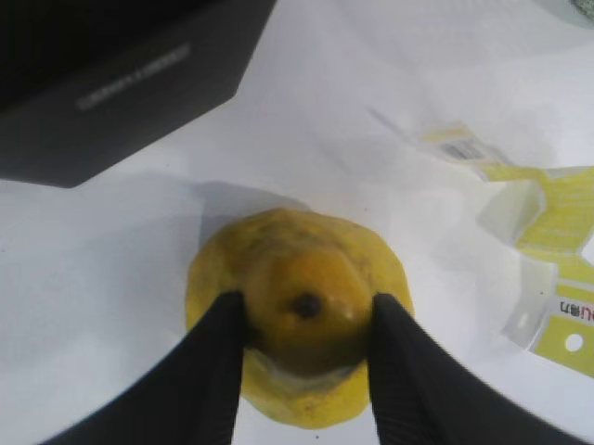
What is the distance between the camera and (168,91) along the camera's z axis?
0.111 m

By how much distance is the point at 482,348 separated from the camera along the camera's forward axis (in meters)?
0.203

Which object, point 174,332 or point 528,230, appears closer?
point 174,332

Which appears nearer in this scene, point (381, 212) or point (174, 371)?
point (174, 371)

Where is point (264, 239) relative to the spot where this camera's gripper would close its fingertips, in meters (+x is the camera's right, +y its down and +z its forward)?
(-0.011, -0.022, 0.008)

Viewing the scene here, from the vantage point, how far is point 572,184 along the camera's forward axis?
0.184 meters

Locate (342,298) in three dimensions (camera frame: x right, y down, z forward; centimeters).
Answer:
(1.0, 2.0, 10.1)

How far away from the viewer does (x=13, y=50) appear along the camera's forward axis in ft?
0.224

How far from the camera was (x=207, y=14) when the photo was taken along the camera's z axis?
78mm

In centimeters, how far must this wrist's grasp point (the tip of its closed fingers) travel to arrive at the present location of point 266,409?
3.0

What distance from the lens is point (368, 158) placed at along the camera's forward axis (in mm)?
190

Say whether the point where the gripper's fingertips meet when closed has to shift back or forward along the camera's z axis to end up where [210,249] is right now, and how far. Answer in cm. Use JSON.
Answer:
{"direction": "forward", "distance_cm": 2.4}

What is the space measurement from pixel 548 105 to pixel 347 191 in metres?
0.105

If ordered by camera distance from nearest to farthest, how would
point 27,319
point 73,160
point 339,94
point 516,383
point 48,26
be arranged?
1. point 48,26
2. point 73,160
3. point 27,319
4. point 339,94
5. point 516,383

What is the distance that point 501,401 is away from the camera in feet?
0.237

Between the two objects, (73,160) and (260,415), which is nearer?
(73,160)

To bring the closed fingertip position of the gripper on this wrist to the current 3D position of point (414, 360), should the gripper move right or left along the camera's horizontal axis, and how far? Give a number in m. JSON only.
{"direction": "right", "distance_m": 0.019}

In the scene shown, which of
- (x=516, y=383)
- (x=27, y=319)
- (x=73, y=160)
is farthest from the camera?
(x=516, y=383)

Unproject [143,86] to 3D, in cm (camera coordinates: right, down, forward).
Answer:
(-3.2, -2.5, 9.5)

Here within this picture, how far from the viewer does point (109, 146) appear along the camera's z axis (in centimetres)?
13.0

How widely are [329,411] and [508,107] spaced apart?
6.04 inches

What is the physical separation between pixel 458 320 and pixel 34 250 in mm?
170

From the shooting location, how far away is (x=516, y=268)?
20.7 centimetres

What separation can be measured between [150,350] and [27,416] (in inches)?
1.79

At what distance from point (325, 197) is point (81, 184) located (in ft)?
0.298

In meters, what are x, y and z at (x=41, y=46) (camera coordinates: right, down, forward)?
(-0.039, -0.024, 0.069)

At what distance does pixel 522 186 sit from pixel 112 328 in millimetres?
181
